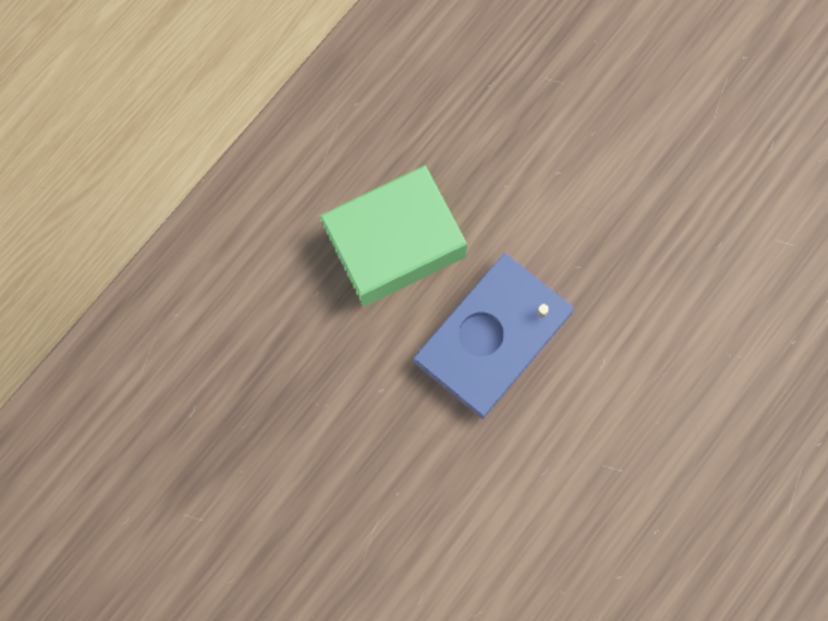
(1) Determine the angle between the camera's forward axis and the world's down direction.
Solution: 15 degrees
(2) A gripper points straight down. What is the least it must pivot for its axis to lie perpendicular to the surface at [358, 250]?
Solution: 0 degrees
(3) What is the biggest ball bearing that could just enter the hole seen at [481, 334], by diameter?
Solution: 27 mm
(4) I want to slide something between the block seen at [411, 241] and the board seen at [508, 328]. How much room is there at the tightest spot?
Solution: 18 mm
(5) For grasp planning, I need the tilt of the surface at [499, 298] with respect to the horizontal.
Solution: 0 degrees
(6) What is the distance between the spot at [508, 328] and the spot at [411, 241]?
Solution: 77 mm
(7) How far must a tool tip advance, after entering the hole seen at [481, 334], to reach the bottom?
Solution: 8 mm
